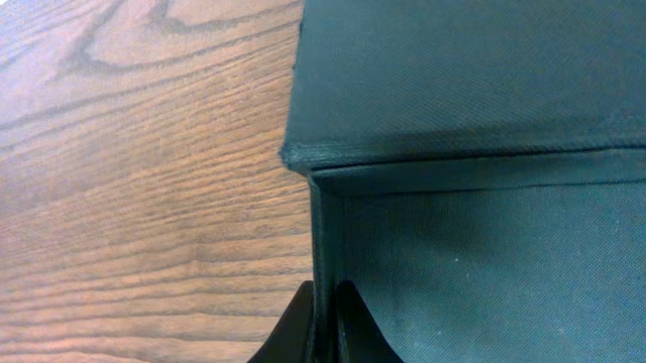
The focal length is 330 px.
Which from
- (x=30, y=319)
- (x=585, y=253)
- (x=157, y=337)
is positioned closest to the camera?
(x=585, y=253)

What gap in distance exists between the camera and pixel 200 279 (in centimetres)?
20.9

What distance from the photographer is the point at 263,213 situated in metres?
0.199

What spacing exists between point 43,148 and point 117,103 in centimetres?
8.6

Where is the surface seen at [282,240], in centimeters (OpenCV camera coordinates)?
(-2.6, 3.4, 19.3)

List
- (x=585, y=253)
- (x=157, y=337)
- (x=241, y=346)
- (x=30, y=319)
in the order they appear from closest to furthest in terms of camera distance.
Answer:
(x=585, y=253), (x=241, y=346), (x=157, y=337), (x=30, y=319)

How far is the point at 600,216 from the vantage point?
0.150 metres

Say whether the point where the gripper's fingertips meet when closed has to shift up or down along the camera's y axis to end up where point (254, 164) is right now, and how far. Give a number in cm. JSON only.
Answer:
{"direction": "up", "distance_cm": 4.5}

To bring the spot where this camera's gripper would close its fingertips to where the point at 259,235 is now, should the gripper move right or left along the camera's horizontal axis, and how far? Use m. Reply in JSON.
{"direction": "left", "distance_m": 0.039}

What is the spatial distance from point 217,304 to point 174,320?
0.036m

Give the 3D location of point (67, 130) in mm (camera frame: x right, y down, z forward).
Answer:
(-209, -42, 261)

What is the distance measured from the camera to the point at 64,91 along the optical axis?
0.267m

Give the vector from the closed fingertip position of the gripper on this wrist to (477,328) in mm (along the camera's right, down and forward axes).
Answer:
(76, 38, 65)

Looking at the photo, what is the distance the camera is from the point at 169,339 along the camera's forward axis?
8.35 inches

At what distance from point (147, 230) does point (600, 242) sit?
26.3 cm

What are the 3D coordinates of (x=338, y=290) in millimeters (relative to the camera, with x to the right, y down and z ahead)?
(3, 28, 85)

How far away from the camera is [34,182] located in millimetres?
268

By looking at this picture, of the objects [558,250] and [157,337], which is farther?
[157,337]

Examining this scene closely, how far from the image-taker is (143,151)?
0.233 meters

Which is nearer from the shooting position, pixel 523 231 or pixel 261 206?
pixel 523 231

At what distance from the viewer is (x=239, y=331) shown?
0.197 m

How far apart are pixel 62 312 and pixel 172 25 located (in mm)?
230

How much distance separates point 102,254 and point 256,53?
7.18 inches

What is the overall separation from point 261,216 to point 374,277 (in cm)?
7.7

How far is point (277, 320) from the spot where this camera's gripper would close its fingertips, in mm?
109

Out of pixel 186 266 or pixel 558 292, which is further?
pixel 186 266

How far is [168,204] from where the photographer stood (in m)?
0.222
